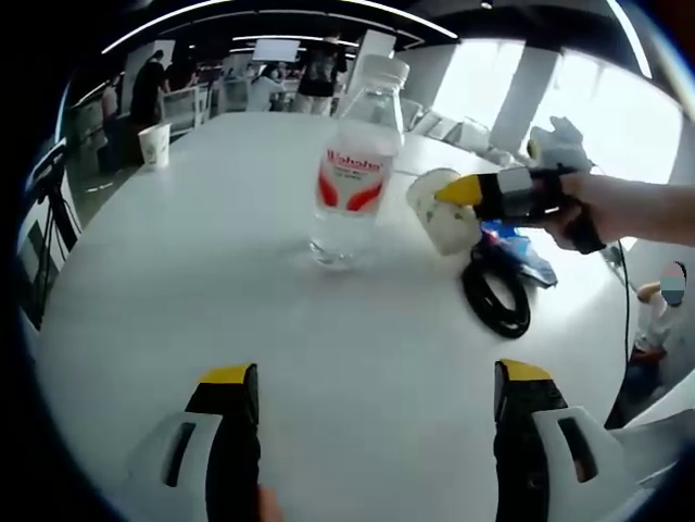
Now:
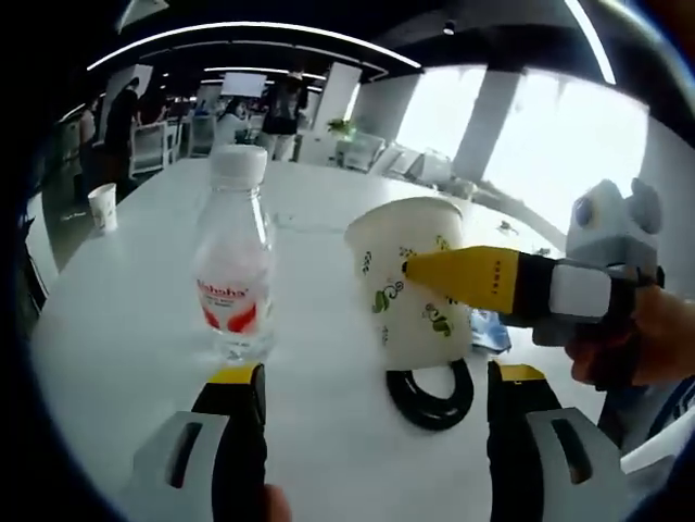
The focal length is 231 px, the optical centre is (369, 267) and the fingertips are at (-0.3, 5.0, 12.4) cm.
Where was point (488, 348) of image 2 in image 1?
[538, 280]
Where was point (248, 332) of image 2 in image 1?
[363, 213]
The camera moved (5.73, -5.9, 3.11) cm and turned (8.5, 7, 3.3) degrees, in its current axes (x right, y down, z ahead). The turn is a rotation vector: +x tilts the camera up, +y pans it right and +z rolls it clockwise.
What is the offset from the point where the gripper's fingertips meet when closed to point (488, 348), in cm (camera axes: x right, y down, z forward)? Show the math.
In image 1: (538, 280)
Lens distortion: too large to triangulate
Depth by eye ≈ 26.3 cm
Right of the camera ≈ 15.7 cm
Down from the camera ≈ 10.7 cm
Offset = (right, down, depth) − fingertips = (15.7, 10.7, 26.3) − (-0.3, 5.0, 12.4) = (16.0, 5.7, 13.9) cm
If I closed now, would that point be between the fingertips? no
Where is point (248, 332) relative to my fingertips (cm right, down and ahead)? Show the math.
In image 1: (363, 213)
Lens distortion: too large to triangulate
Depth by eye ≈ 13.9 cm
Right of the camera ≈ -8.4 cm
Down from the camera ≈ 4.4 cm
Offset = (right, down, depth) − fingertips = (-8.4, 4.4, 13.9) − (-0.3, 5.0, 12.4) = (-8.1, -0.6, 1.5) cm
If I closed now, would that point be between the fingertips? no
